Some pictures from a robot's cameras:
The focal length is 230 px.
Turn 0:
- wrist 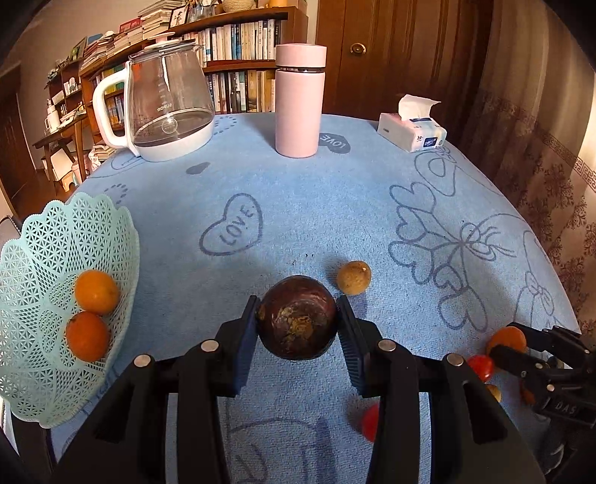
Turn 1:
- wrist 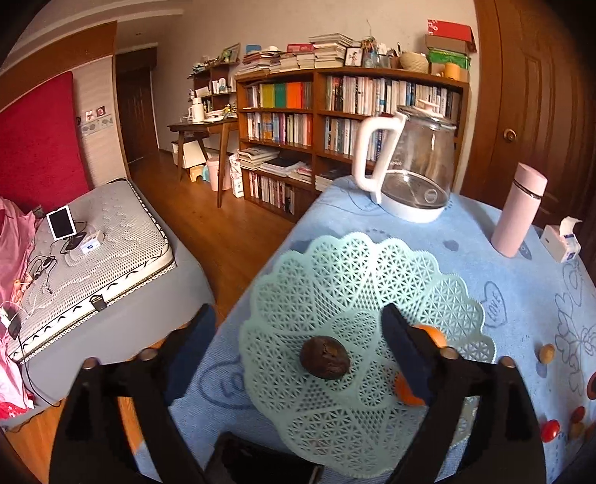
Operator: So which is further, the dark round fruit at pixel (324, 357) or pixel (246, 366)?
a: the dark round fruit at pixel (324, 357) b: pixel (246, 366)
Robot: a
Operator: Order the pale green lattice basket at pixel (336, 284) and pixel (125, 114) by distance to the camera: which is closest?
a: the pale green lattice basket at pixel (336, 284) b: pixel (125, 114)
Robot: a
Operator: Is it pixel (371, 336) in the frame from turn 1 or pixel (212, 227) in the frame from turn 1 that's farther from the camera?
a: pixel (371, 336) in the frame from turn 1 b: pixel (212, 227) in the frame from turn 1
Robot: b
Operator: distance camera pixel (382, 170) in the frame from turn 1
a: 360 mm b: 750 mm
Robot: a
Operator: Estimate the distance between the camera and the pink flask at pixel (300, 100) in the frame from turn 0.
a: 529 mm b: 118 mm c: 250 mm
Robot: c
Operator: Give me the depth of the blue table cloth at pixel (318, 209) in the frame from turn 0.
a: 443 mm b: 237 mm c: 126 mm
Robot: b
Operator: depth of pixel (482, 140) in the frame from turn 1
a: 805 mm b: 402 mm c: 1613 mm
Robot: a
